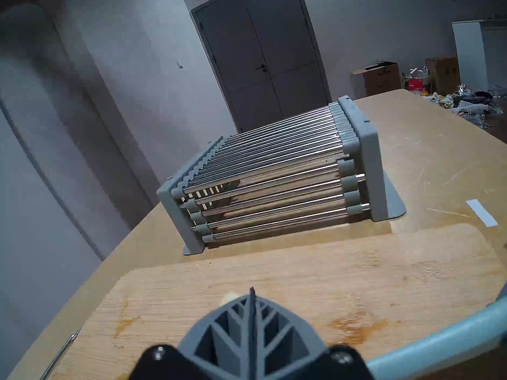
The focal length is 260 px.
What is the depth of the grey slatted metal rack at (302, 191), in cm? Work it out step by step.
True size: about 22.6 cm
Edges: (173, 222), (380, 153)
Size in pixels = sqrt((380 - 173)^2 + (222 - 153)^2) = 218 px
Depth = focal length * true size / size in pixels = 260 * 22.6 / 218 = 27.0 cm
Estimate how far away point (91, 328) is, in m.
0.238
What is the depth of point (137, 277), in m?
0.291
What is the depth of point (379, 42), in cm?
317.8
